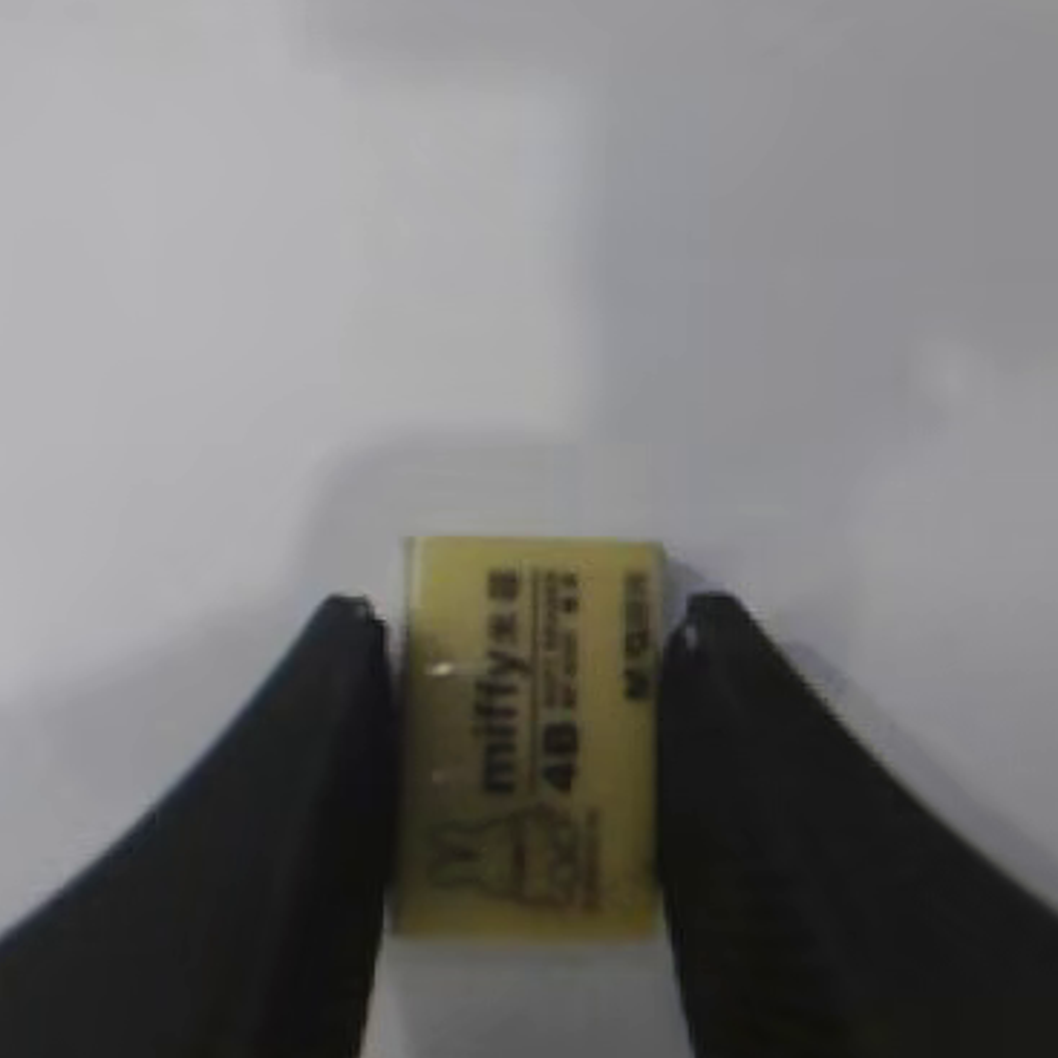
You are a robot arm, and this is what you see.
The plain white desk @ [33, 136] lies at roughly 13.0 centimetres from the camera.
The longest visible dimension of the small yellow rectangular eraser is 3.0 centimetres.
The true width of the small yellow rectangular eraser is 1.9 centimetres.
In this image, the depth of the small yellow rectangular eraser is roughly 10.8 centimetres.
